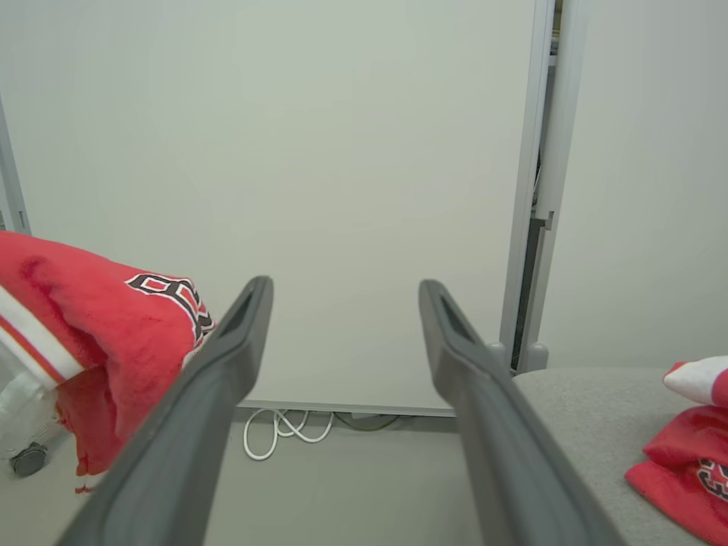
Input: is the surface at (67, 318) closer than 10 inches to the camera
Output: Yes
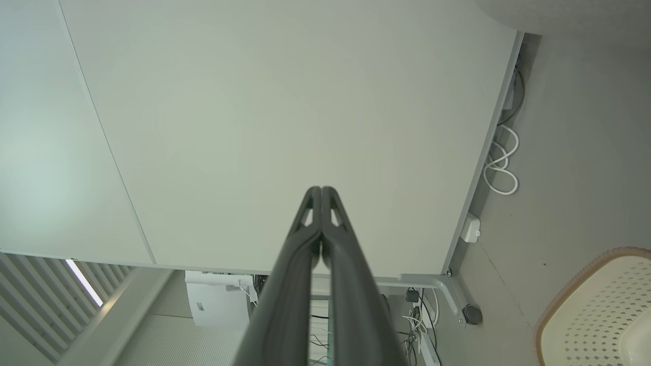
Input: is the surface at (46, 115) closer than 60 inches to the camera
Output: Yes
